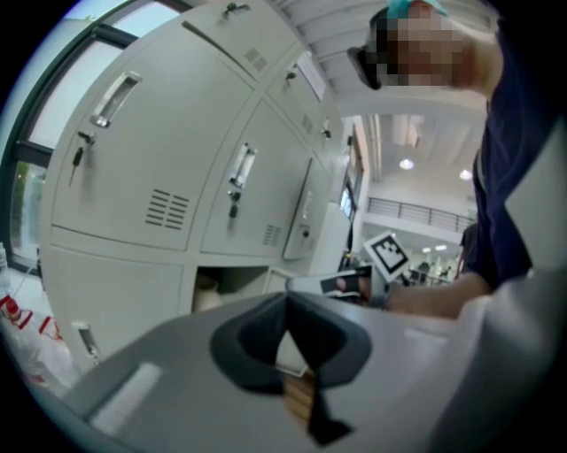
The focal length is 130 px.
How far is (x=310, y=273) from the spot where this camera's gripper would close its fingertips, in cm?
65.5

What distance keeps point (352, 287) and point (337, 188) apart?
2.106 meters

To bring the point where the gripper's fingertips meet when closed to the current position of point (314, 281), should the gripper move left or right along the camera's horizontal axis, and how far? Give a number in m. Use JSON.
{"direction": "right", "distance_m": 0.034}

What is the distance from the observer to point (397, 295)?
0.450 ft

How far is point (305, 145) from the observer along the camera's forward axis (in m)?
0.449

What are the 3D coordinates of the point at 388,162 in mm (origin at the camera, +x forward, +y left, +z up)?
(4642, -4598, 2868)

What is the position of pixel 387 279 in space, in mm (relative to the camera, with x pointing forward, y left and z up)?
(140, -133, -67)

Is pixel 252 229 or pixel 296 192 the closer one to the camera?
pixel 252 229

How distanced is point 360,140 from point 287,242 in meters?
5.192

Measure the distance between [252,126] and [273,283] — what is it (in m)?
0.472

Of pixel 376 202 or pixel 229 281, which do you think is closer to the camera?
pixel 229 281

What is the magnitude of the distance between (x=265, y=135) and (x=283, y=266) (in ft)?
1.443

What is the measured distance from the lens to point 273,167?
14.13 inches

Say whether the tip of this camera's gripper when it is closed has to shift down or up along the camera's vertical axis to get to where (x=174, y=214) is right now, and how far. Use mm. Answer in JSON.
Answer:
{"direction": "up", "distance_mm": 76}

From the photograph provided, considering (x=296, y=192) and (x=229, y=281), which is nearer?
(x=296, y=192)

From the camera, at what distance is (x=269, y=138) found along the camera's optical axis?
323 millimetres

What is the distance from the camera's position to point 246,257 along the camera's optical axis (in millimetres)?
354

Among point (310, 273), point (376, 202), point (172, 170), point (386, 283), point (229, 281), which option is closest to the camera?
point (386, 283)

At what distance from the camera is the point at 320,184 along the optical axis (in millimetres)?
590

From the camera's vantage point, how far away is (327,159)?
23.91 inches

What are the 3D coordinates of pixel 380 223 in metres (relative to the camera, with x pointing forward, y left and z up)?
(5.292, -4.384, 0.175)

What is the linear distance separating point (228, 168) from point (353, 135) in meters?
5.017

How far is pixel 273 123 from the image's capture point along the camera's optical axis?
1.041 ft

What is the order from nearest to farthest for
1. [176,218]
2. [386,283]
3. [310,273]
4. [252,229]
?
[386,283], [176,218], [252,229], [310,273]

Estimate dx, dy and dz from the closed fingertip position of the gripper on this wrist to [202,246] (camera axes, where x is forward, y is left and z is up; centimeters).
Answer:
(14.2, 17.8, 1.3)

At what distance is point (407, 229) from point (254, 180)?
6904mm

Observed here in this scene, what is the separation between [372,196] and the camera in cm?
561.6
